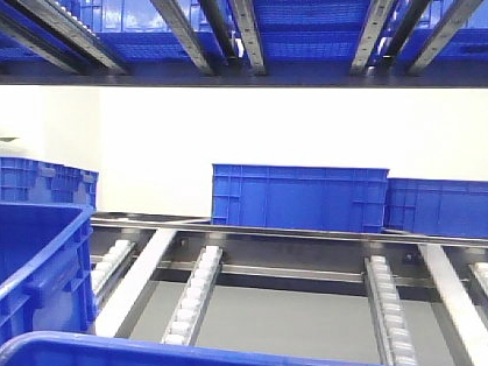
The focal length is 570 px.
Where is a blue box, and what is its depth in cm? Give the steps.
Location: (333, 198)
Edge pixels: (214, 195), (385, 200)
Size in the image = √((385 − 214)² + (200 − 195)²) = 171 px
True size ≈ 41.8 cm
Distance from the camera = focal length × true size ÷ size in the image = 570 × 41.8 ÷ 171 = 139.3 cm
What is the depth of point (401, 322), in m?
0.830
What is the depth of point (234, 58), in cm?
190.5
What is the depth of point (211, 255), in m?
1.065
